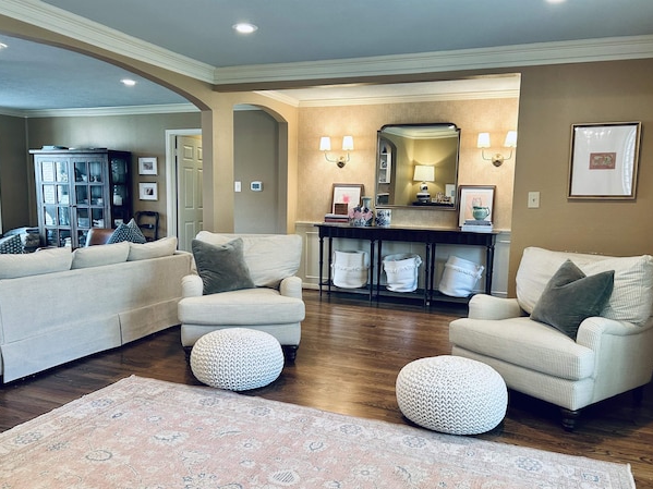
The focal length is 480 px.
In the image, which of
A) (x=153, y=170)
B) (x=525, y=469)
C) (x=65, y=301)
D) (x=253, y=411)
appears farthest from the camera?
(x=153, y=170)

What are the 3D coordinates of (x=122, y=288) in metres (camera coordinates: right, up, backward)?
(-1.58, -0.34, -3.72)

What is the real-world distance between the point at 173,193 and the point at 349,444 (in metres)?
5.47

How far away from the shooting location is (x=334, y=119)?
5977 mm

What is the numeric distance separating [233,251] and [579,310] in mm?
2408

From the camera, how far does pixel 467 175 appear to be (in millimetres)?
5486

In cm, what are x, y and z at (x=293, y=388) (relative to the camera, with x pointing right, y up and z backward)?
(-20, -89, -297)

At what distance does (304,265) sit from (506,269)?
245 centimetres

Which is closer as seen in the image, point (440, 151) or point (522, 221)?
point (522, 221)

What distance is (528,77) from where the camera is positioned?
12.3ft

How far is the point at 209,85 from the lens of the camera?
4.68m

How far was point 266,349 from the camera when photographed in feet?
9.47

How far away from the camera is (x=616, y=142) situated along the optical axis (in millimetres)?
3511

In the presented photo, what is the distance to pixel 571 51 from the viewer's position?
3573mm

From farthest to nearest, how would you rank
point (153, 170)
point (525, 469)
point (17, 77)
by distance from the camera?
point (153, 170), point (17, 77), point (525, 469)

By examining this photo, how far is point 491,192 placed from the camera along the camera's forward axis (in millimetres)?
5381

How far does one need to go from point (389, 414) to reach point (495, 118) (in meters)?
3.87

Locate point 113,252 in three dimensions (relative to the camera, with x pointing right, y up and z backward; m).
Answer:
(-1.64, -0.06, -3.70)

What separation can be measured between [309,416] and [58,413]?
134cm

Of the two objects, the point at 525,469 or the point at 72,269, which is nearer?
the point at 525,469

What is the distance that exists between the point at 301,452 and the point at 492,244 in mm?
3553

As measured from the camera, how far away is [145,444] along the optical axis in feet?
7.42

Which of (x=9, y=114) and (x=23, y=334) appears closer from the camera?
(x=23, y=334)
